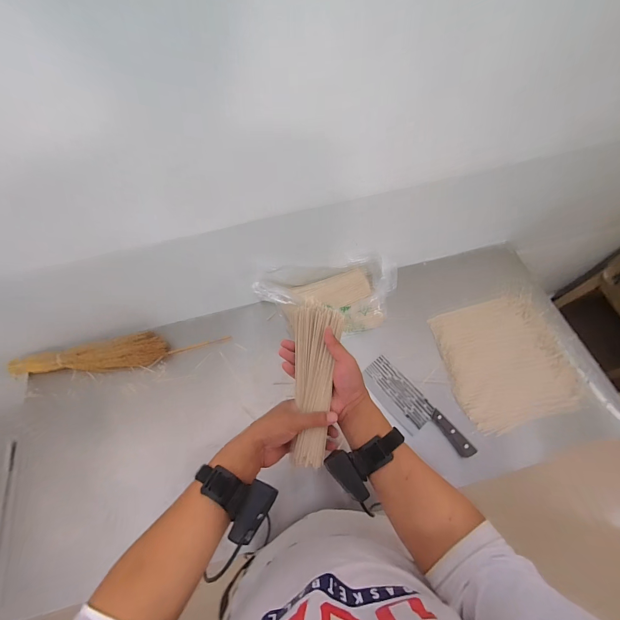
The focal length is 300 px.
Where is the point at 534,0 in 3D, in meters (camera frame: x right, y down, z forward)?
(0.707, -0.973, 0.975)

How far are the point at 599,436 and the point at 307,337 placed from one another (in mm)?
1677

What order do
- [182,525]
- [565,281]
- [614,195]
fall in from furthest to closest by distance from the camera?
[565,281] → [614,195] → [182,525]

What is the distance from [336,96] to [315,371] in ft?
3.50

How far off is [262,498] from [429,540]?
0.663 feet

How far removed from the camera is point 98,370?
813 millimetres

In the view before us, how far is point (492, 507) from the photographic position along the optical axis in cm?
178.8

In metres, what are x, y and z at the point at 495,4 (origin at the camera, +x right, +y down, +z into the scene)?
(0.598, -0.986, 0.999)

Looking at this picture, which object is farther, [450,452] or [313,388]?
[450,452]

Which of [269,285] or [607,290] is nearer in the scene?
[269,285]

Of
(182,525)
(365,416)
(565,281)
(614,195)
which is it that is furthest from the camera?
(565,281)

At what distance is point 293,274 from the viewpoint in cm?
86.0

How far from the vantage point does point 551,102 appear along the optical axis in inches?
44.56

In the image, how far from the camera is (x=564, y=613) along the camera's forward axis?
0.792 ft

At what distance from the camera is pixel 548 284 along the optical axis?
5.060 feet

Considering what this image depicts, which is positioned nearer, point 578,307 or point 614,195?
point 614,195

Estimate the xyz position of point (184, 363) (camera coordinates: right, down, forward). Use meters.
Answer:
(-0.345, 0.146, 0.820)

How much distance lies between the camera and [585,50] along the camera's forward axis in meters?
0.99

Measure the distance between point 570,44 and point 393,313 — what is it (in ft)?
3.35

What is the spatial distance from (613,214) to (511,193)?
0.40 meters

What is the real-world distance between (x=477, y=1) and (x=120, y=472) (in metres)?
1.72

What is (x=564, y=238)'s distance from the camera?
1.39 m

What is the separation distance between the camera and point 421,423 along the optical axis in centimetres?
73.2
